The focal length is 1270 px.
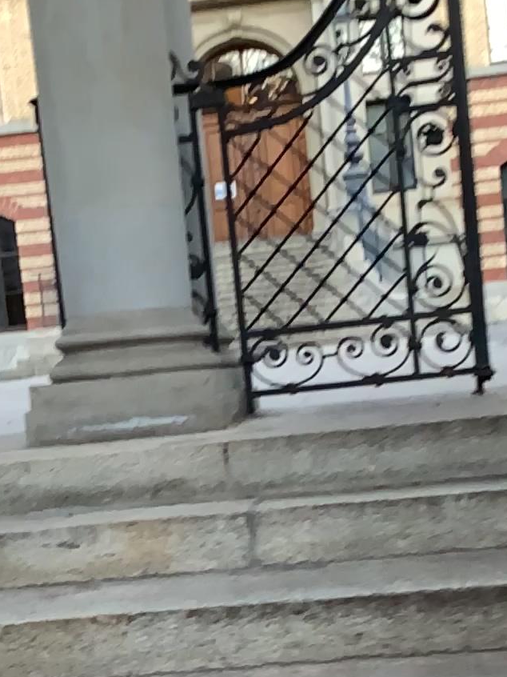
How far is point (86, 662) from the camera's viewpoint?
2.40 m

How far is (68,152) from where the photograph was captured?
3.62 meters

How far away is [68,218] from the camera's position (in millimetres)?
3638

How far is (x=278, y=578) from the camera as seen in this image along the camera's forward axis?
258cm

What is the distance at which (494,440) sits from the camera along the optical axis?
301cm

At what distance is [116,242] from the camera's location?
3664 millimetres

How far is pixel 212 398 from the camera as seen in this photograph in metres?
3.62

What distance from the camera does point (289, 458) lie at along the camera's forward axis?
313 centimetres

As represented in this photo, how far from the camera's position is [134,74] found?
3679mm
